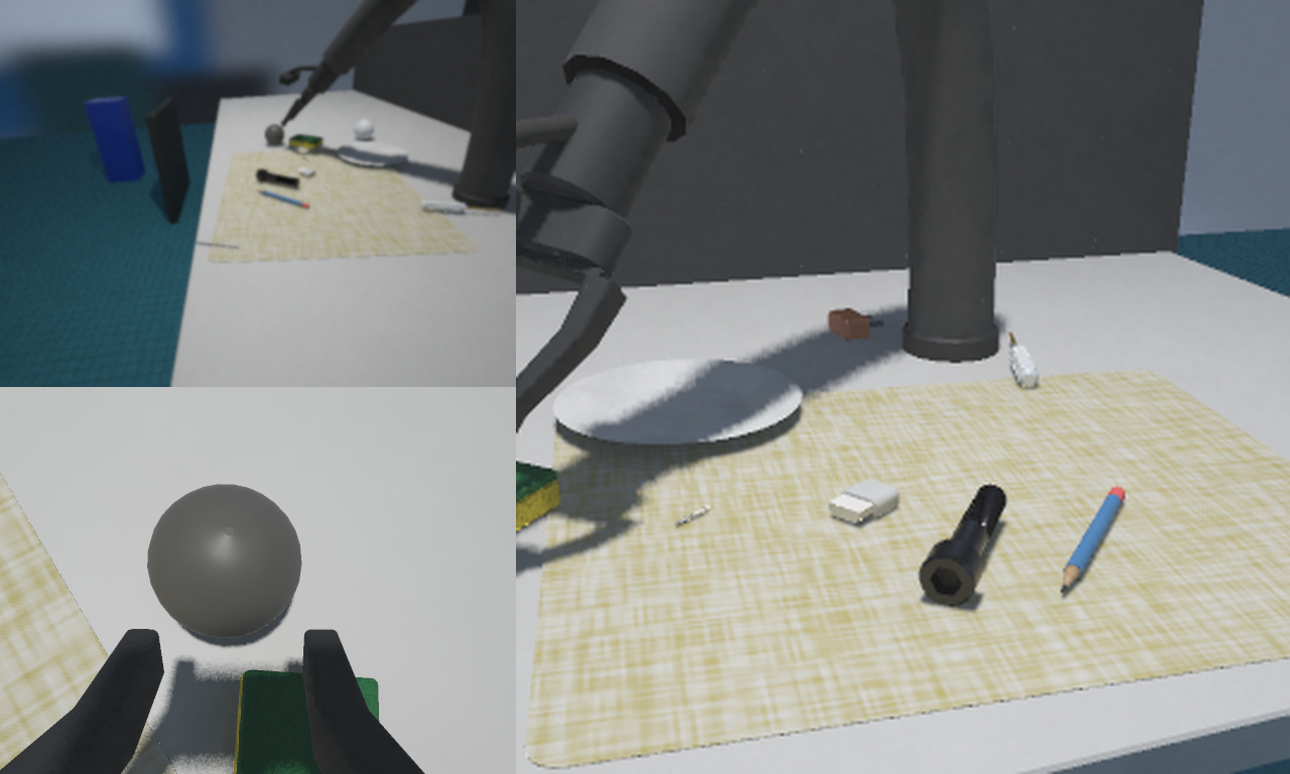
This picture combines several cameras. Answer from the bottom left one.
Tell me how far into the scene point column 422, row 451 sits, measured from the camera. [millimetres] 240mm
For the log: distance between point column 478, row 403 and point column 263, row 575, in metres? 0.22m
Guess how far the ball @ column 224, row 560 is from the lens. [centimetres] 13cm
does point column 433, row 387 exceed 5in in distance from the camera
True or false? true
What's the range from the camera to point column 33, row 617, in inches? 7in
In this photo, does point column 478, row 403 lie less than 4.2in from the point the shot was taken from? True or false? false
